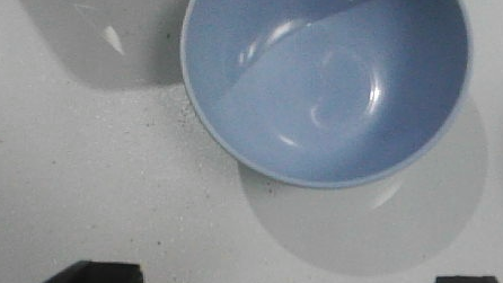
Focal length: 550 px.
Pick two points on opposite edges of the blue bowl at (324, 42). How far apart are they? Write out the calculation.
Physical size ≈ 13.2 cm
Edge pixels: (182, 60), (467, 60)
Size in the image = 467 - 182 = 285 px
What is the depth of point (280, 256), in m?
0.295
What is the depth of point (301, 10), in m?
0.312
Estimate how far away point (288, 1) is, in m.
0.306
